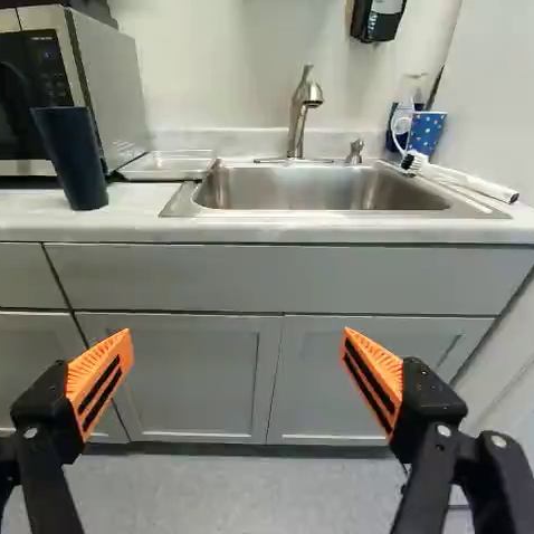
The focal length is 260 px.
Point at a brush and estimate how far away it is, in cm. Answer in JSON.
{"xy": [417, 164], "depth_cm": 63.3}
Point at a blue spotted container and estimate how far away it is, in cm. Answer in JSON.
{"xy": [429, 123], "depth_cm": 68.2}
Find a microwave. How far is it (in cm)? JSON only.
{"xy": [37, 56], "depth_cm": 44.7}
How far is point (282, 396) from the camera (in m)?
0.640
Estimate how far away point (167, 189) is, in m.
0.574
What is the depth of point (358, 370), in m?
0.155
